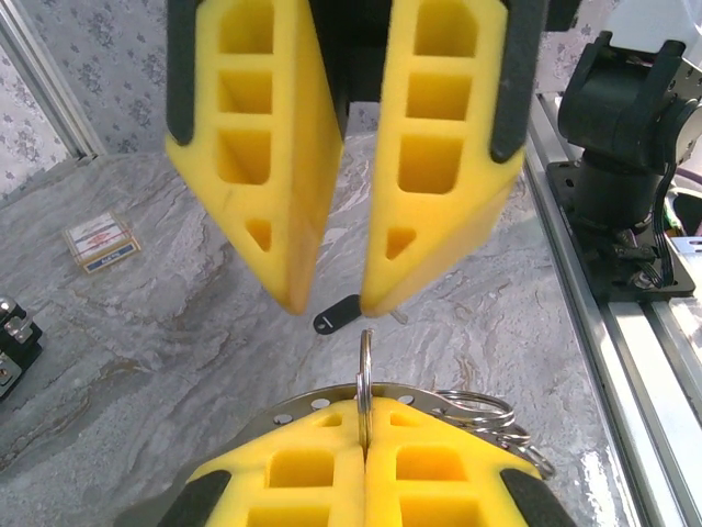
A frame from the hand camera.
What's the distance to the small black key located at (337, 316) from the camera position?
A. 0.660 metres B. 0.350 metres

B.

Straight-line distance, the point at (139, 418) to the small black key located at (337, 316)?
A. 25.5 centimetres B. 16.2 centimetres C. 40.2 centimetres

B.

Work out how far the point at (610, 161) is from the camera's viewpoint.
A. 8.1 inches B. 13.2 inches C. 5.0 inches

B.

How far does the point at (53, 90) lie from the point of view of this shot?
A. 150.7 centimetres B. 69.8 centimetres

B.

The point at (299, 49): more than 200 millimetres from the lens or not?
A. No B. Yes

A.

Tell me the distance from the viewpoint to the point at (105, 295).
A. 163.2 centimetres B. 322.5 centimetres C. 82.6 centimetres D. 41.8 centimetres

D.

